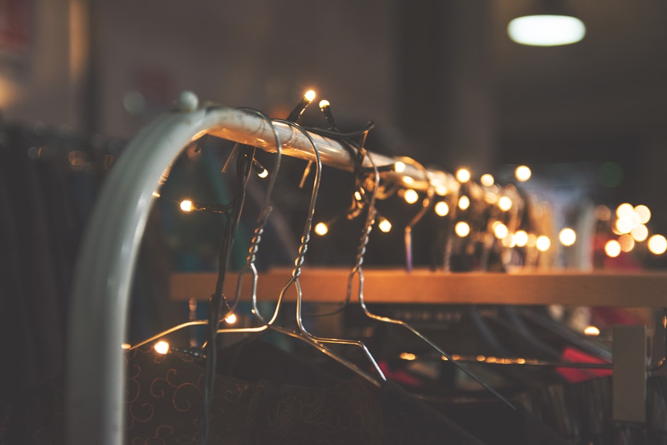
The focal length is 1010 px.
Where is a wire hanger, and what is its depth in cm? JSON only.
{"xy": [297, 285], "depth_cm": 68.3}
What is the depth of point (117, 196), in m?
0.535
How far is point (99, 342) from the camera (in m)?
0.531
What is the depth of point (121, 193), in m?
0.535
